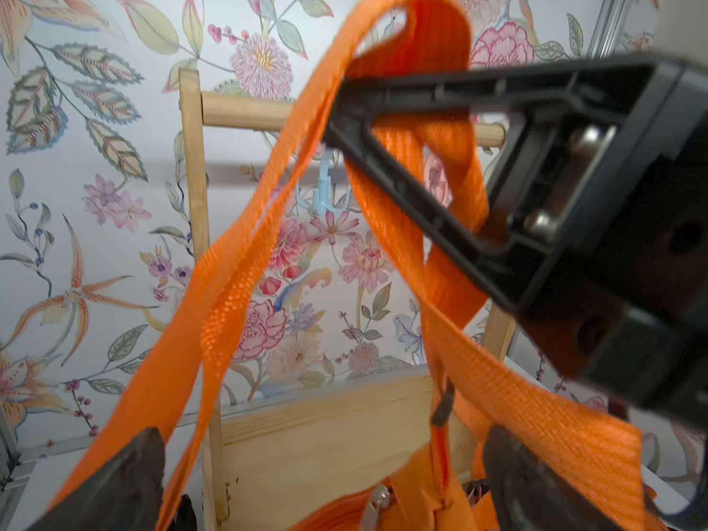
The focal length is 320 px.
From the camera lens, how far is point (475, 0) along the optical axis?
0.621 m

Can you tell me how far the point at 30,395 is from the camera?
1.709 feet

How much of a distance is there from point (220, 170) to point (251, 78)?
14.6 centimetres

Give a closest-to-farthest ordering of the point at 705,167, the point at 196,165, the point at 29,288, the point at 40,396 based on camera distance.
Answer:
the point at 705,167 → the point at 196,165 → the point at 29,288 → the point at 40,396

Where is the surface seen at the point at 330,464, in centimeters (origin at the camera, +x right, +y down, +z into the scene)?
(-4.6, 34.1, 59.5)

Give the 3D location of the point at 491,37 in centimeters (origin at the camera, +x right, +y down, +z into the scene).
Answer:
(26.9, -42.2, 66.5)

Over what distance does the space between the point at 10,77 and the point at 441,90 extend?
0.575 metres

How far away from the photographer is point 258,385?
0.720m

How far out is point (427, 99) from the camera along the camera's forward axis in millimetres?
90

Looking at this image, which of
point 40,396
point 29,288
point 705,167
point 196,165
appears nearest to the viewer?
point 705,167

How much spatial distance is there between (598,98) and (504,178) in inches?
1.09

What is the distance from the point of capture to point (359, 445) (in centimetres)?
64.0

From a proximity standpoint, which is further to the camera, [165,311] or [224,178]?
[165,311]

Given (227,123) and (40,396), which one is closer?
(227,123)

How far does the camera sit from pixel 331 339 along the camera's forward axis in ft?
2.547

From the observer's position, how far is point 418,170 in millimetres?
106

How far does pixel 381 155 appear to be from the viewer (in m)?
0.096

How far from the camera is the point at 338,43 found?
0.278 ft

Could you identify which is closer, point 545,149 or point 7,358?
point 545,149

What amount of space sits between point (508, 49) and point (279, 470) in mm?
884

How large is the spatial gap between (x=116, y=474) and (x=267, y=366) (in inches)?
26.77

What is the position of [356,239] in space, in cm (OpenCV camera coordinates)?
(0.2, -5.4, 71.1)

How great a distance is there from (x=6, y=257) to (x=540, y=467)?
66.8 centimetres
